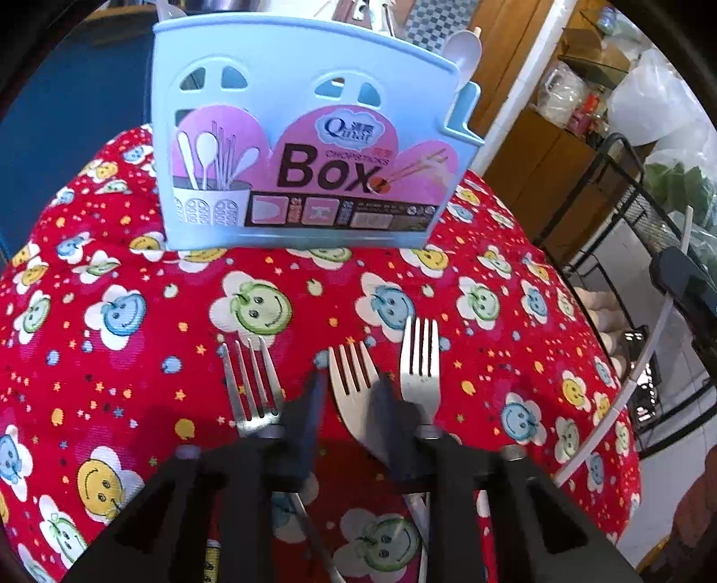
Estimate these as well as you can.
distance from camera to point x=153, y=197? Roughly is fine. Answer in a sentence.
The estimated depth of point x=153, y=197 from the camera is 170 mm.

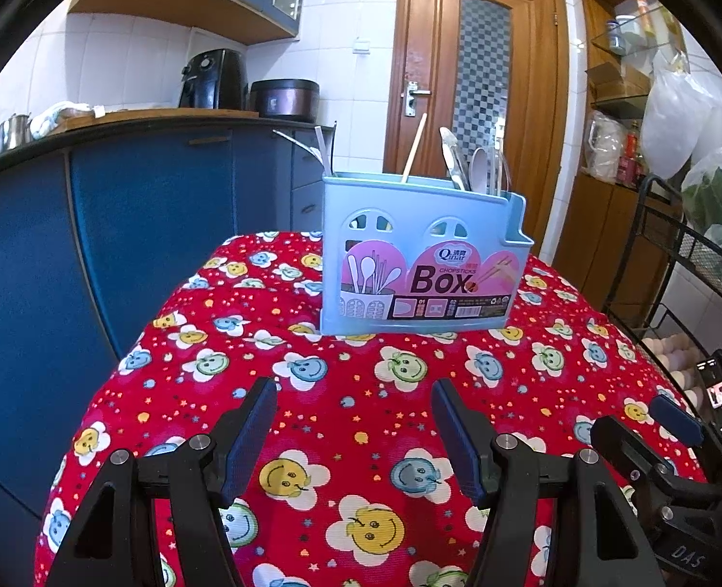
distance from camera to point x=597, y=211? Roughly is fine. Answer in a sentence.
The estimated depth of point x=597, y=211 from the camera is 850 mm.

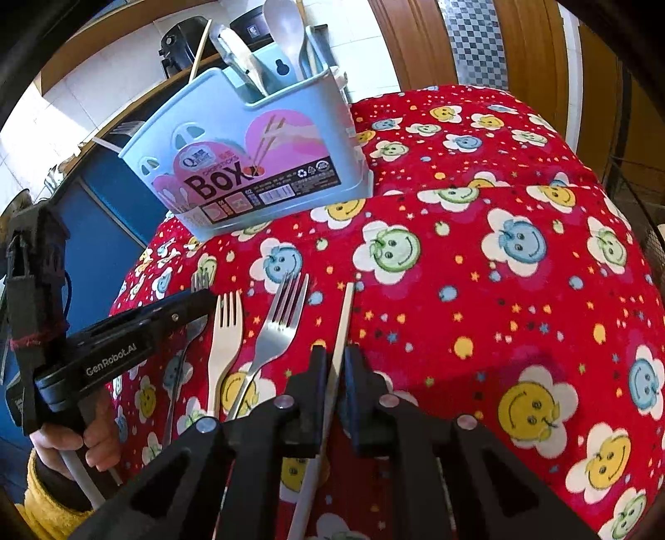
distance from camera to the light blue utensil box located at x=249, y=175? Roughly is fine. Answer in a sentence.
The estimated depth of the light blue utensil box located at x=249, y=175 from the camera is 161 mm.

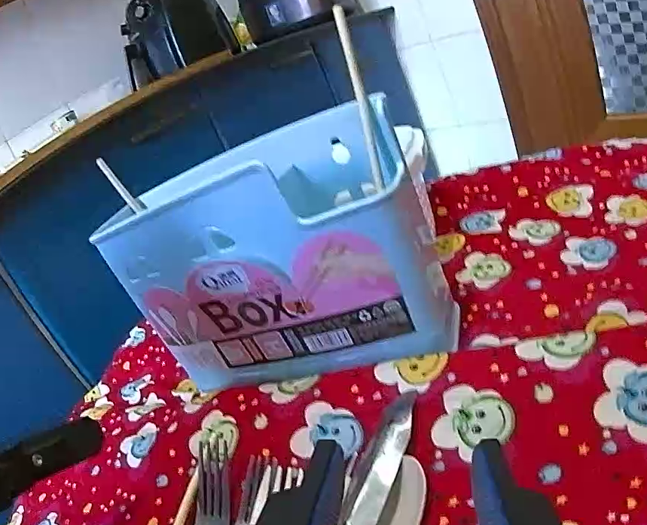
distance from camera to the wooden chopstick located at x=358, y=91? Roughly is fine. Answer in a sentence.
The estimated depth of the wooden chopstick located at x=358, y=91 from the camera is 228 mm.

